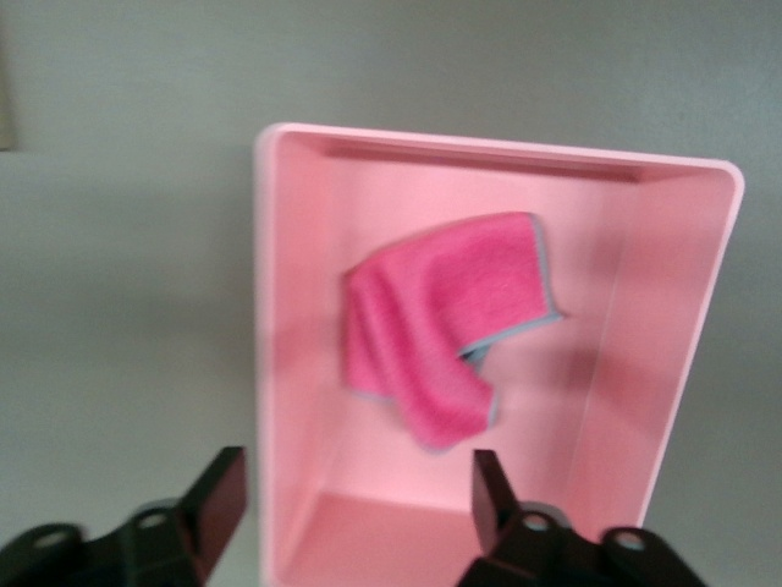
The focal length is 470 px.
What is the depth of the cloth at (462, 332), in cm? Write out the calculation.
True size ≈ 17.0 cm
Opposite edges: (344, 359), (557, 312)
Size in the image = √((557 − 344)² + (359 − 312)²) = 218 px
Distance from the camera = focal length × true size ÷ size in the image = 470 × 17.0 ÷ 218 = 36.7 cm
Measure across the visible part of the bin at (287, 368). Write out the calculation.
True size ≈ 24.8 cm
Opposite edges: (259, 355), (693, 355)
Size in the image = 693 − 259 = 434 px
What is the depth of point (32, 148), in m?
0.364
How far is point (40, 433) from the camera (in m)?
0.443
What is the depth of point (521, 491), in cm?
41.3
